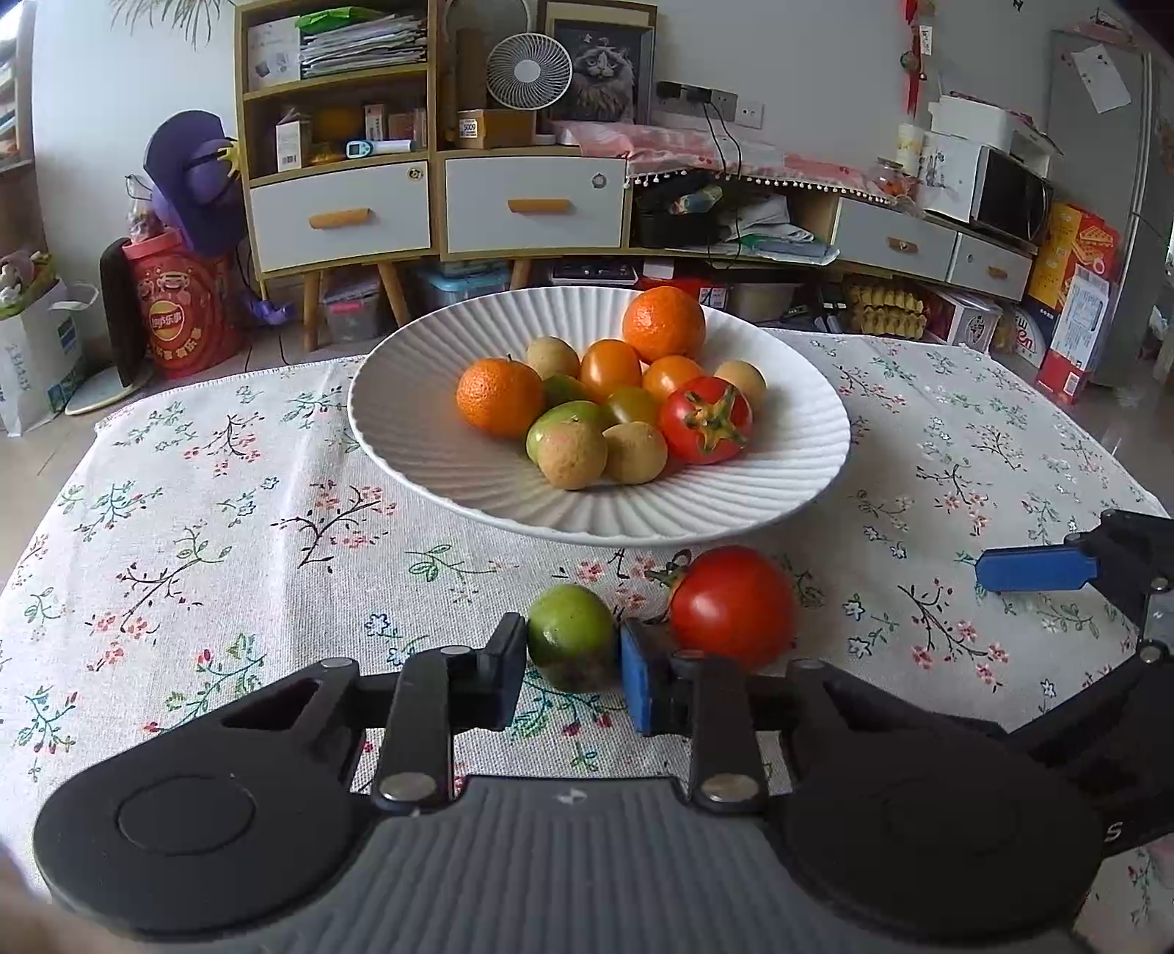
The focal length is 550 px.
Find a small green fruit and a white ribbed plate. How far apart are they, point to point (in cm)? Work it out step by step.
Small green fruit: pixel (571, 635), depth ≈ 14.2 cm
White ribbed plate: pixel (800, 456), depth ≈ 19.7 cm
Gap in the image plane ≈ 10.3 cm
Depth gap = 19.7 − 14.2 = 5.5 cm
Total distance = √(gap in the image plane² + depth gap²) = √(10.3² + 5.5²) = 11.7 cm
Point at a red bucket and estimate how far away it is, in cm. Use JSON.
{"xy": [184, 309], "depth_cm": 91.1}
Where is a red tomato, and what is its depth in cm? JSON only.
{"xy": [734, 606], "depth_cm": 14.7}
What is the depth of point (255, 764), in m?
0.06
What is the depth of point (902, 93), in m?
1.06
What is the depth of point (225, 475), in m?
0.23
